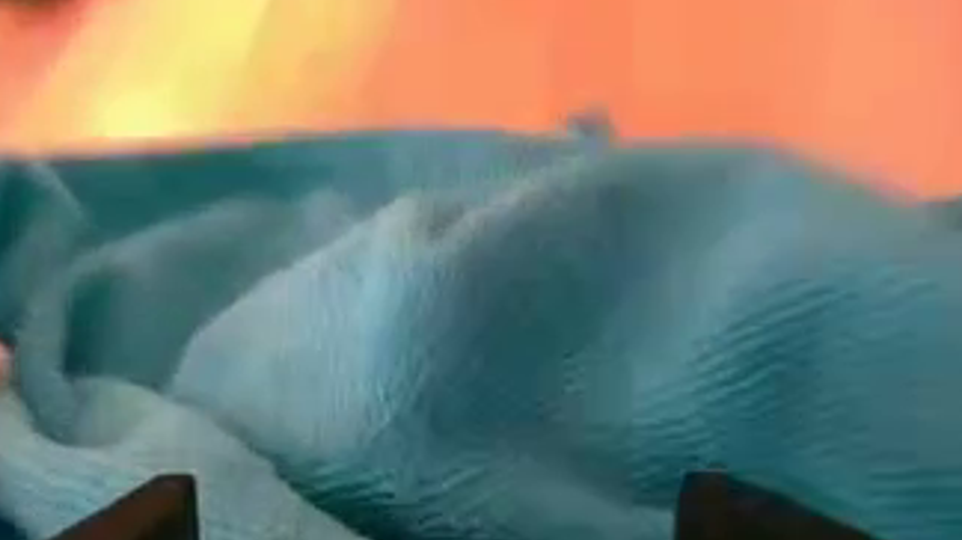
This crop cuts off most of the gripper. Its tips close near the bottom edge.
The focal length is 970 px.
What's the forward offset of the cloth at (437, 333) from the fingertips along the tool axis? ~1.2 inches
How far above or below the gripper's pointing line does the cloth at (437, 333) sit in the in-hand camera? 0.5 inches up
